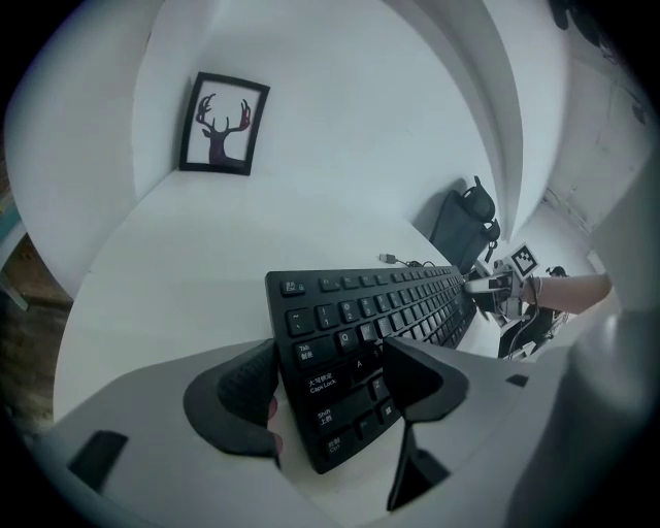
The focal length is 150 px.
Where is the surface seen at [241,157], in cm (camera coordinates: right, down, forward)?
(-19.1, -22.7, 26.8)

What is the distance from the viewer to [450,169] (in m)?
0.554

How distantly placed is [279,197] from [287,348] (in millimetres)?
288

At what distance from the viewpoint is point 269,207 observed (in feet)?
0.820

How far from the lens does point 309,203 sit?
0.332 meters

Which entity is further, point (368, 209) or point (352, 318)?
point (368, 209)

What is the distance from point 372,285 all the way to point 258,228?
16.9 cm

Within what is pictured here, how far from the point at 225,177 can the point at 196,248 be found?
21.4 cm

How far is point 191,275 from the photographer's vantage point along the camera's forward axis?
0.387ft

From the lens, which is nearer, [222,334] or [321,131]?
[222,334]

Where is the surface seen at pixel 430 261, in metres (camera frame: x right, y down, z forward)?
(0.305, -0.005, 0.431)

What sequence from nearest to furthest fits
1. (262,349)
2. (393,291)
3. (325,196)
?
(262,349) < (393,291) < (325,196)

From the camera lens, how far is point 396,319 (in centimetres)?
12.5

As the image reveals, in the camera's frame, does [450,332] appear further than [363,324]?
Yes

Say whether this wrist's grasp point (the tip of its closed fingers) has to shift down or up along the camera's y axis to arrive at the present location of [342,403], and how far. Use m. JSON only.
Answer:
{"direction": "down", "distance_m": 0.042}

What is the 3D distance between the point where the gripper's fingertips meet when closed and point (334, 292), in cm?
3.2

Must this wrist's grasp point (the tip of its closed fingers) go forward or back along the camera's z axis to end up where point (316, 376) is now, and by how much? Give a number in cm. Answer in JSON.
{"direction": "back", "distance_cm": 2.3}

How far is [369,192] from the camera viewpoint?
51.5cm

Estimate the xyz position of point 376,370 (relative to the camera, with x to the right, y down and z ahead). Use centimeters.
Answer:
(3.5, 8.2, 10.2)

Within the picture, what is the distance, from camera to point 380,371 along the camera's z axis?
0.102 metres

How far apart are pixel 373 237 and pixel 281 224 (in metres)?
0.219

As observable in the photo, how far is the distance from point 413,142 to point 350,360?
0.632 m

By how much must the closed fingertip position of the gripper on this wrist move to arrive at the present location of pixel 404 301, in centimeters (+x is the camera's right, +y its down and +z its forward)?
(6.2, -1.7, 2.7)

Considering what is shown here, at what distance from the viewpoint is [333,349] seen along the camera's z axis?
9.8cm

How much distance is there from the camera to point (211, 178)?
0.775ft

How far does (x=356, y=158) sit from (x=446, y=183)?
537 mm

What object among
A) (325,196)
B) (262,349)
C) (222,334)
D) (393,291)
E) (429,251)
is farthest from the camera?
(429,251)
